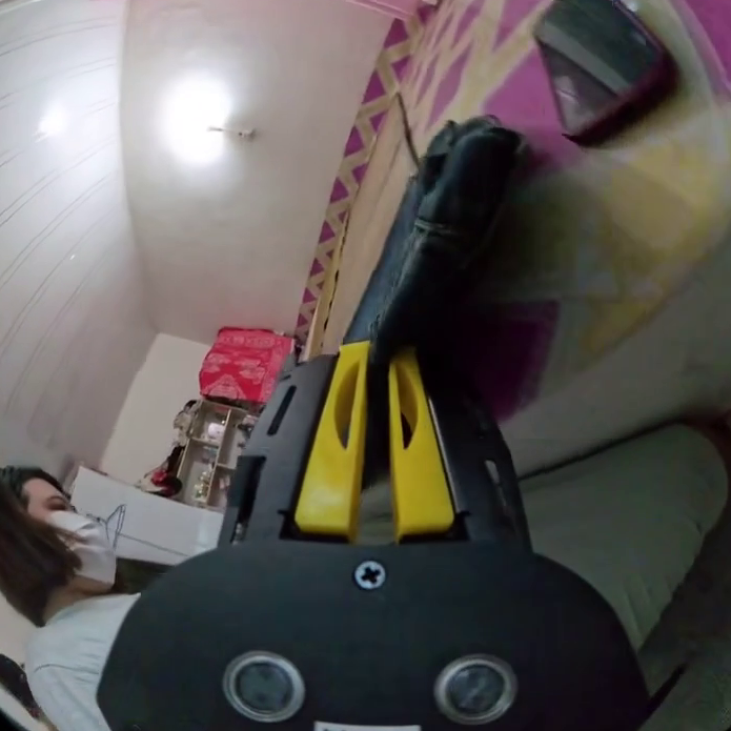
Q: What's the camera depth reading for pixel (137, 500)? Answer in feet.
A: 7.9ft
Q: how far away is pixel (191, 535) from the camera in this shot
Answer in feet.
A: 8.0ft
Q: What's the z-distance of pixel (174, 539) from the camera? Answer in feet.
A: 7.8ft
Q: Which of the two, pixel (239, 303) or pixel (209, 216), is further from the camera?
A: Pixel (239, 303)
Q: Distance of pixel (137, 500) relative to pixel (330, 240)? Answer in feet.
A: 11.0ft
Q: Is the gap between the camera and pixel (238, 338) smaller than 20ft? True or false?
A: True
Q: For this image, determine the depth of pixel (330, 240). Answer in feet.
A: 8.8ft
